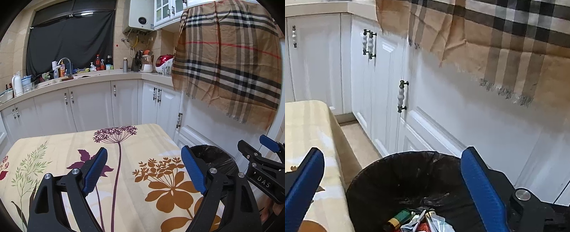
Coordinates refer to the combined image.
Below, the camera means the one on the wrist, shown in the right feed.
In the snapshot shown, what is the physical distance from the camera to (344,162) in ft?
1.601

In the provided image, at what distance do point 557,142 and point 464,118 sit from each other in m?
0.242

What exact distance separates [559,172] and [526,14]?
0.913ft

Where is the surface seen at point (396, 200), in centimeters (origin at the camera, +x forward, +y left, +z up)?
(44.4, 6.2, -18.0)

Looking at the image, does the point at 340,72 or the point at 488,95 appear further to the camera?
the point at 340,72

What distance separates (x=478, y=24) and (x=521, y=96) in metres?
0.147

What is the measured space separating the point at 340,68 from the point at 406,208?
96.9 centimetres

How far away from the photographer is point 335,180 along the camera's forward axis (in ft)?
0.861

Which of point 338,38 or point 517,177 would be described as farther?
point 338,38

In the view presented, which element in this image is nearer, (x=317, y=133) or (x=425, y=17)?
(x=317, y=133)

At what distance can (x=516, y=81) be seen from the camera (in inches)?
13.45

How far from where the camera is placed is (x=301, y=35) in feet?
3.044

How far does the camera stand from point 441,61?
1.456 ft

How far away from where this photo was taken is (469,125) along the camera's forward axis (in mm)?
524

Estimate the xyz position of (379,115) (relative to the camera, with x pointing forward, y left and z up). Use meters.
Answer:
(0.964, 0.212, 0.004)

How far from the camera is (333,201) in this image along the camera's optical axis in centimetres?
23.5

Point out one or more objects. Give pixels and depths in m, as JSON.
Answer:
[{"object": "table", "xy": [335, 149], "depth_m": 0.316}, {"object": "trash bin", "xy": [378, 185], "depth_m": 0.413}]

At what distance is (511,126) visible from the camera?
1.384 ft
